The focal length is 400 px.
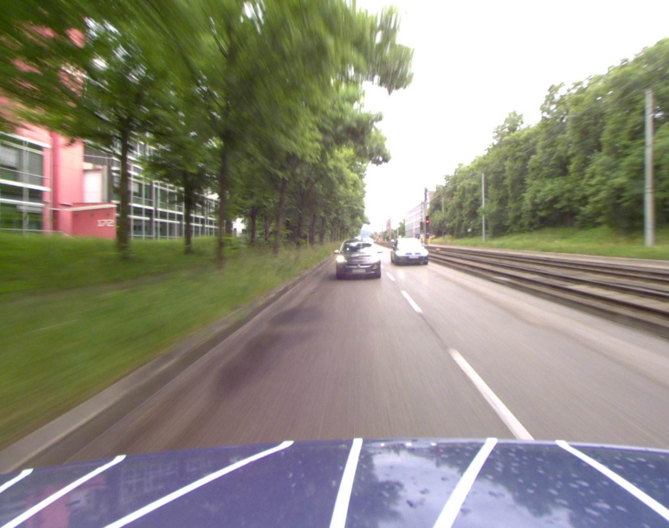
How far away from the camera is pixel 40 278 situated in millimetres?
12448

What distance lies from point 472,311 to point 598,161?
103 ft

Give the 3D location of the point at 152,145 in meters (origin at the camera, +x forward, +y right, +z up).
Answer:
(19.01, -8.51, 5.61)

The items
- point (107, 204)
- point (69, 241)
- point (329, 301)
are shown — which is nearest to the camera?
point (329, 301)

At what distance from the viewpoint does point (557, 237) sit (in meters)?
39.8

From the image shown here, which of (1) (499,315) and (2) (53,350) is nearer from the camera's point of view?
(2) (53,350)

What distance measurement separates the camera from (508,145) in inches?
2194

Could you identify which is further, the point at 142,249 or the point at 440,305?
the point at 142,249

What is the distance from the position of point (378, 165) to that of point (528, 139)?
133 ft

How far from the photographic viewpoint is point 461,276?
1534 cm

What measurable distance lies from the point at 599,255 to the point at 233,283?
30183mm

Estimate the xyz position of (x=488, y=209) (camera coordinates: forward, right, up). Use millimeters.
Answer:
(56189, 22599, 7950)

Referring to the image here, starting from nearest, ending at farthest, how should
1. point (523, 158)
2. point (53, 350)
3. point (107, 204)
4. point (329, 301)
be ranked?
point (53, 350), point (329, 301), point (107, 204), point (523, 158)

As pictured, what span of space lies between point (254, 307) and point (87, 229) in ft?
126

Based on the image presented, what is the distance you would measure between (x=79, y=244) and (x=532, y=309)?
18.6 metres

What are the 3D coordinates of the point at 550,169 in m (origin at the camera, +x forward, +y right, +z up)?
(42.56, 24.36, 10.66)

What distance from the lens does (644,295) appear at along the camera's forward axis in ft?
32.1

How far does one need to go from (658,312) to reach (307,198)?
59.8 ft

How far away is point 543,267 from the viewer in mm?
18003

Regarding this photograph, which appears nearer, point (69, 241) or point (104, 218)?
point (69, 241)

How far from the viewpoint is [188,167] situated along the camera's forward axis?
20.7 m

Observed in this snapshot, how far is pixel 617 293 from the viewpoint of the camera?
392 inches

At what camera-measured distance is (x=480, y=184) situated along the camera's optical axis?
66.1m
